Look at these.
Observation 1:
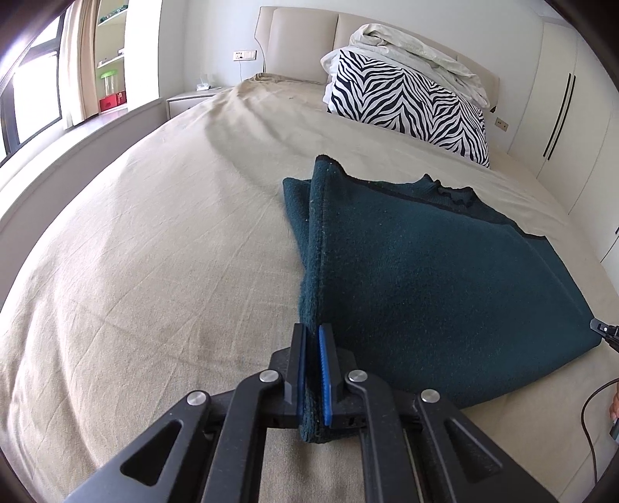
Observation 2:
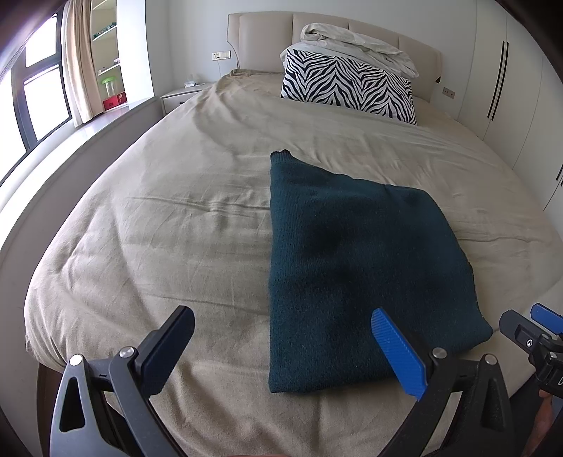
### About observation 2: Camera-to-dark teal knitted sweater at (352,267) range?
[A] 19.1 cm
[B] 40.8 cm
[A] 19.1 cm

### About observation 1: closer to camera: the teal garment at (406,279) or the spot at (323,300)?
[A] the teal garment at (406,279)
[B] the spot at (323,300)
[B] the spot at (323,300)

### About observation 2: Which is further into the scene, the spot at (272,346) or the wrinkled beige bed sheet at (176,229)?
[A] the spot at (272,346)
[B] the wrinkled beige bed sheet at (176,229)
[B] the wrinkled beige bed sheet at (176,229)

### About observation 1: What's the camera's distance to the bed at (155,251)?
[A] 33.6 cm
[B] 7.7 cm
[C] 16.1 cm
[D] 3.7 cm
[C] 16.1 cm

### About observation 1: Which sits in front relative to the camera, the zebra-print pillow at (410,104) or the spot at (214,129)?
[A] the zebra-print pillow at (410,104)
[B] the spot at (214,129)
[B] the spot at (214,129)

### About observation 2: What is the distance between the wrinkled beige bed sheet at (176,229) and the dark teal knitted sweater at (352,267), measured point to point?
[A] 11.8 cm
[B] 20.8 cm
[B] 20.8 cm

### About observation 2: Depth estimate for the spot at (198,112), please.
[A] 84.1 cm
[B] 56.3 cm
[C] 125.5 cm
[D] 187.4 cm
[B] 56.3 cm

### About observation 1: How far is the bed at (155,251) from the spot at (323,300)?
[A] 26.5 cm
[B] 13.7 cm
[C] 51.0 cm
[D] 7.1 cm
[B] 13.7 cm

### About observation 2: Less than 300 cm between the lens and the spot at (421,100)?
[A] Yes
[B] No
[A] Yes

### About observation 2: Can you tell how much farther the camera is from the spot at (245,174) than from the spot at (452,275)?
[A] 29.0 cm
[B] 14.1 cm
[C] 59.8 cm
[B] 14.1 cm

